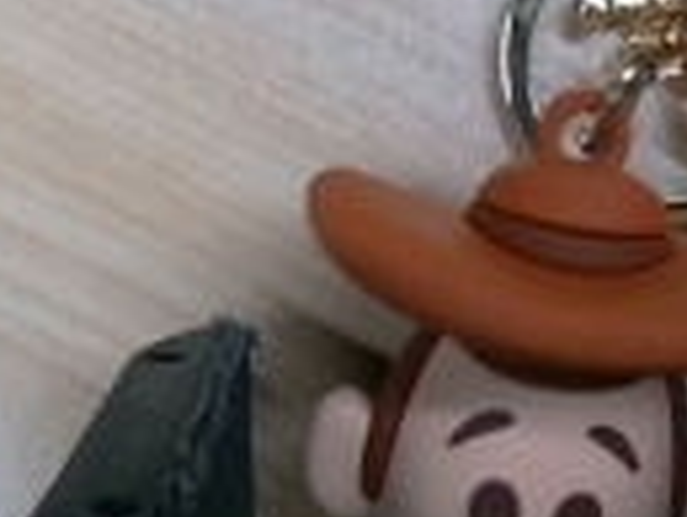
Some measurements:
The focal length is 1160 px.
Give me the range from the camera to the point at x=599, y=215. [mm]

around 80 mm

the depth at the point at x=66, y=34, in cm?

around 10.9 cm

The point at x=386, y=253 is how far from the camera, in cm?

around 8.1 cm

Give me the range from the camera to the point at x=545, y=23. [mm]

around 111 mm

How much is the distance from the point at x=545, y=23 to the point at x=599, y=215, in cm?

around 3.6 cm

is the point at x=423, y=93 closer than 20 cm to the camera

yes

